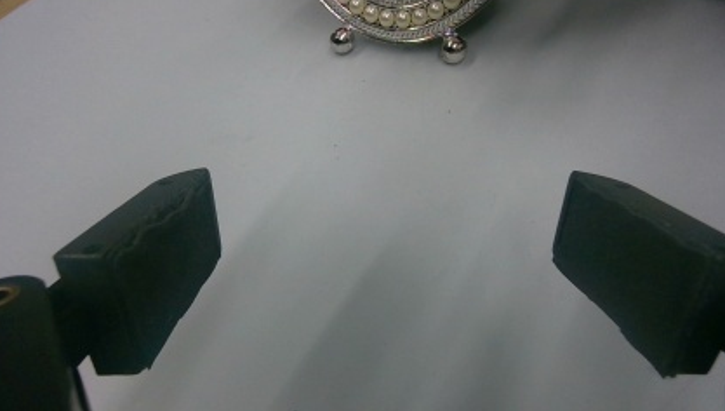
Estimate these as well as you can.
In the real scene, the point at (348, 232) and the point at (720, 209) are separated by 12.6 cm, point to point.
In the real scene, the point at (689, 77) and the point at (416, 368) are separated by 16.1 cm, point to point.
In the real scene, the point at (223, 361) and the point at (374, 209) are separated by 7.5 cm, point to point.
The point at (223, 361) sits 12.6 cm from the camera.
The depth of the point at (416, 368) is 11.6 cm.
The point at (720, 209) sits 12.4 cm from the camera.
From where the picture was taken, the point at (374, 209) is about 14.6 cm away.
